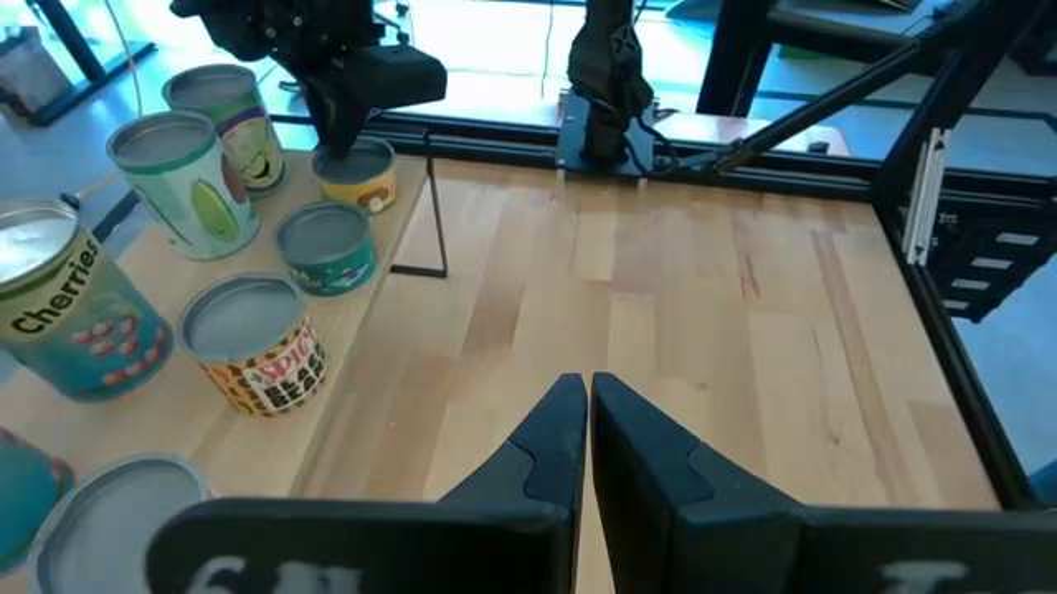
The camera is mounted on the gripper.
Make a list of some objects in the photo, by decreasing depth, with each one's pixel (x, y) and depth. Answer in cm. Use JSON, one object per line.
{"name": "gray lidded can", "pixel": [228, 96], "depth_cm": 39.1}
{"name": "teal can", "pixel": [327, 248], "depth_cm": 36.5}
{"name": "gray lidded can", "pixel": [175, 162], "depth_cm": 33.6}
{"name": "leopard print can", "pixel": [253, 335], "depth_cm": 28.7}
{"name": "blue cherries can", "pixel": [70, 315], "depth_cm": 27.4}

